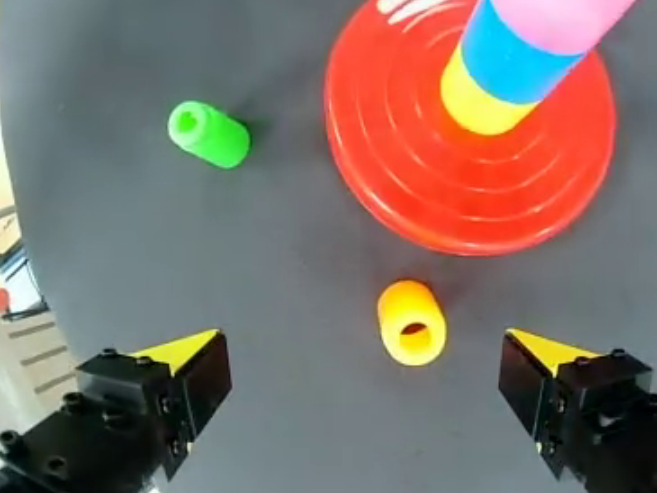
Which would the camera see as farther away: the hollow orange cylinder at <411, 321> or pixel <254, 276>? pixel <254, 276>
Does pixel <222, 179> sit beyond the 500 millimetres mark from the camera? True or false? false
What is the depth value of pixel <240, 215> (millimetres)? 218 millimetres
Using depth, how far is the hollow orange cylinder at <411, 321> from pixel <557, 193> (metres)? 0.100 metres
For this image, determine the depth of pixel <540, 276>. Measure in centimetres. 19.1 centimetres
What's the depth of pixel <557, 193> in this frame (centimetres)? 16.6 centimetres
